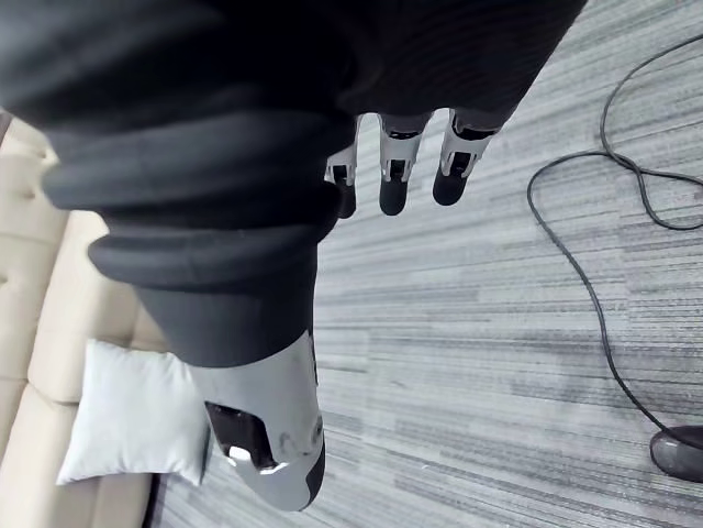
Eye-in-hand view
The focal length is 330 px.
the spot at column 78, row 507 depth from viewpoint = 42.3in
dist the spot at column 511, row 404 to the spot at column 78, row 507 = 54.2in
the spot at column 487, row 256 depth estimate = 27.8in
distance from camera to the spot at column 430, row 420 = 27.6in
